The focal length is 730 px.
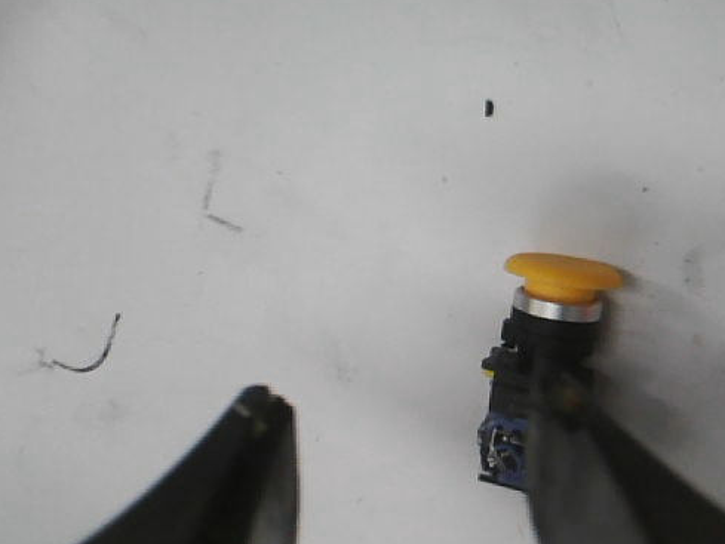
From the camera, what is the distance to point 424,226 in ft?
0.902

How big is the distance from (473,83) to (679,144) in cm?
7.5

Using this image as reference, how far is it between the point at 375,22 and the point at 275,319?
0.404 feet

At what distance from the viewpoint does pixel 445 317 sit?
275 mm

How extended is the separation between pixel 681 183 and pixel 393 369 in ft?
0.408

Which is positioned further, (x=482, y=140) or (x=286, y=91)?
(x=286, y=91)

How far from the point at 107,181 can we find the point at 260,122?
7.6 cm

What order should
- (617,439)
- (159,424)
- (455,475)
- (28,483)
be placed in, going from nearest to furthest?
(617,439) < (455,475) < (159,424) < (28,483)

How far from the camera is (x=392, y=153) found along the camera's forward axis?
277mm

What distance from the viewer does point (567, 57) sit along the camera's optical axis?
253mm

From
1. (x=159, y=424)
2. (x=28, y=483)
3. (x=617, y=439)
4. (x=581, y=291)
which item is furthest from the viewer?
(x=28, y=483)

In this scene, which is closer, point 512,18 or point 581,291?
point 581,291

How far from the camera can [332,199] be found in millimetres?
286

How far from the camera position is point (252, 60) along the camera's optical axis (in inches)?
11.49

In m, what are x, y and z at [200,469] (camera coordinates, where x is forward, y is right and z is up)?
(0.087, -0.019, -0.023)

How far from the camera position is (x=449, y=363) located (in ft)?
0.906

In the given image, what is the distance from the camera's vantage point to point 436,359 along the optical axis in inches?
10.93

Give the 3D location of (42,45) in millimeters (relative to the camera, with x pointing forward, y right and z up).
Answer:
(324, -140, 100)

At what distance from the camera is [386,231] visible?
280 millimetres

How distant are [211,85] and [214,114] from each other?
12mm

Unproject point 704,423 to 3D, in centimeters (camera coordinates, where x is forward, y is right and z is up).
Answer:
(24.9, 11.7, -5.1)

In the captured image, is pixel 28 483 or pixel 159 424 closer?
pixel 159 424

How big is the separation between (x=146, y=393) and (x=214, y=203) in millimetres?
87
